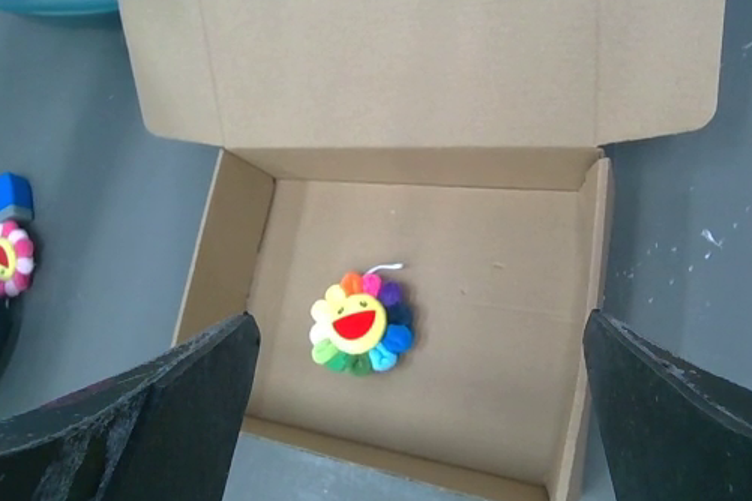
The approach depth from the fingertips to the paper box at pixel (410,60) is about 212 mm.
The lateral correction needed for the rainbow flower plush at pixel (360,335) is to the left.
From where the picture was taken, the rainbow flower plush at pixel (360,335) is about 377 mm away.
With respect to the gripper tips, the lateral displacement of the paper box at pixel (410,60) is 9 mm left.
